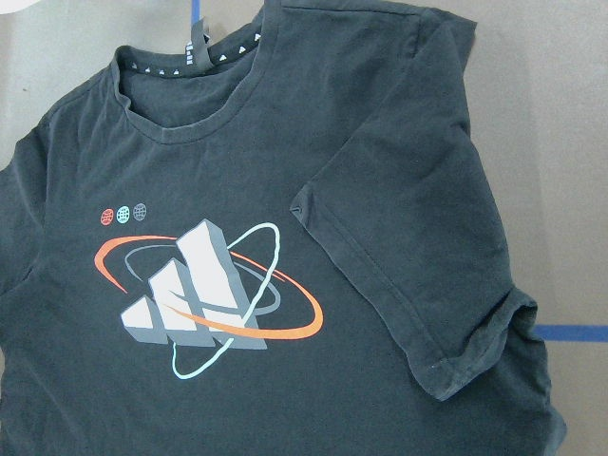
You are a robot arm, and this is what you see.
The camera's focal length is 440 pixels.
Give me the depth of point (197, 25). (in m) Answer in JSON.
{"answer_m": 0.418}

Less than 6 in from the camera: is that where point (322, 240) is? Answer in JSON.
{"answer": false}

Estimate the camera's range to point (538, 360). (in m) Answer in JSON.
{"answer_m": 0.270}

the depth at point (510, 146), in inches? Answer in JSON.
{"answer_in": 11.6}

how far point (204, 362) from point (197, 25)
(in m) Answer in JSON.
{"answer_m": 0.314}

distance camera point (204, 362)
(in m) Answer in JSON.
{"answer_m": 0.387}

